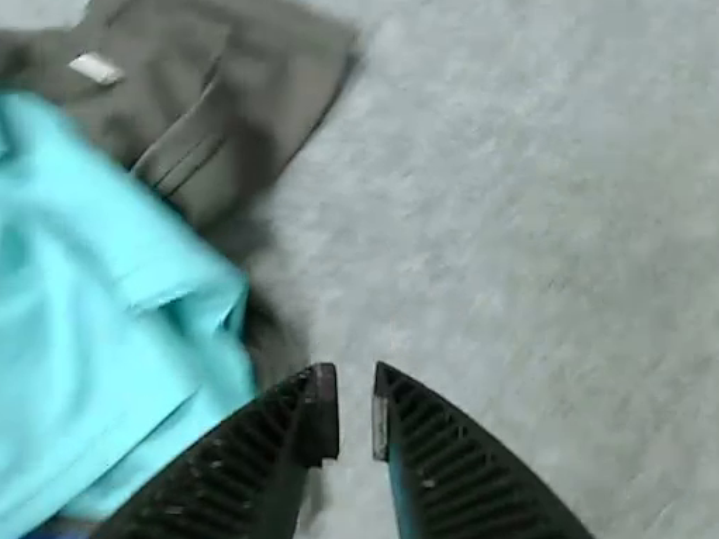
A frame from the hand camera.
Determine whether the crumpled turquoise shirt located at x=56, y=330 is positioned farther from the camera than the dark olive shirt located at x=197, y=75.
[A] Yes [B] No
[B] No

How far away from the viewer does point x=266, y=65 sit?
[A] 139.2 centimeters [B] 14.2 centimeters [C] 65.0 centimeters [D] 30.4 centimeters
[D] 30.4 centimeters

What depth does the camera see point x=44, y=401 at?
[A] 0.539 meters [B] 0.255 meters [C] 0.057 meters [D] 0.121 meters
[B] 0.255 meters

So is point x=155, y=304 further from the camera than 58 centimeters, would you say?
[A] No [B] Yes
[A] No

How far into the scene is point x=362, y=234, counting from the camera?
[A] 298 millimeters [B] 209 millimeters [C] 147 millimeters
[A] 298 millimeters

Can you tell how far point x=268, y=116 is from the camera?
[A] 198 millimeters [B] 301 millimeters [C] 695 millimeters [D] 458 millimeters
[B] 301 millimeters

